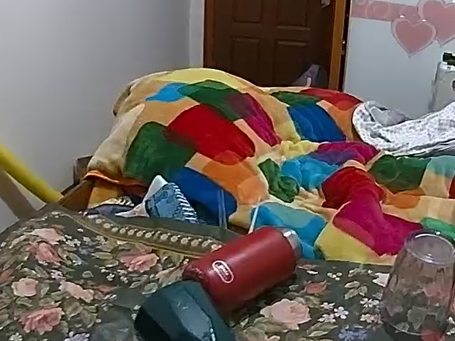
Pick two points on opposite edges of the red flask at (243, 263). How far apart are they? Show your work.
Real size: about 6.1 cm
Opposite edges: (232, 240), (259, 296)
Size in the image = sqrt((259 - 232)^2 + (296 - 240)^2) = 62 px
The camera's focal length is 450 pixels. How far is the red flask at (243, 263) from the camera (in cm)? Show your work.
Depth = focal length * real size / size in the image = 450 * 6.1 / 62 = 44.3 cm
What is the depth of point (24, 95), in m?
1.41
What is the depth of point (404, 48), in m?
2.09
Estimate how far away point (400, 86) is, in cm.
217.9
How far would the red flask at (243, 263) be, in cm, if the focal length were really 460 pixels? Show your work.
Depth = focal length * real size / size in the image = 460 * 6.1 / 62 = 45.3 cm
